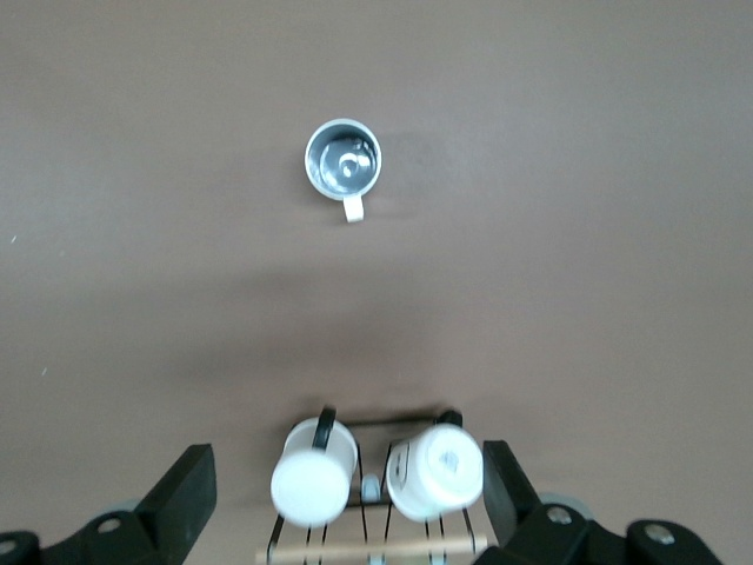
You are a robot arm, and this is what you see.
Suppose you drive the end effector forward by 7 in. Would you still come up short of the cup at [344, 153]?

yes

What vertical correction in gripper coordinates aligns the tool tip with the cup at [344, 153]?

up by 6.8 in

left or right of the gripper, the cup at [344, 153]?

left

